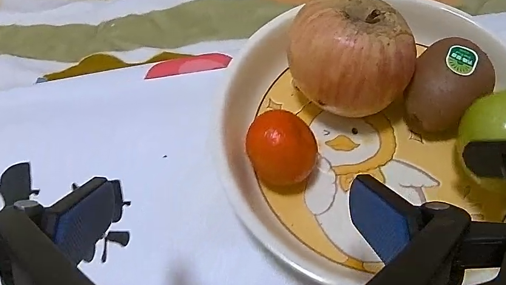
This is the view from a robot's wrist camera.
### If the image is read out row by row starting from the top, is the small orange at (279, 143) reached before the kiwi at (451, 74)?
no

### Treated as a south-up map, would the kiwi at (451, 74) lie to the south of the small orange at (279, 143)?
yes

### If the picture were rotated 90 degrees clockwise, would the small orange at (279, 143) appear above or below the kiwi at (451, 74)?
above

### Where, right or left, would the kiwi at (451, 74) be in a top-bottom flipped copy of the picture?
right

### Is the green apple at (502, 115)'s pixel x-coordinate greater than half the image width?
yes

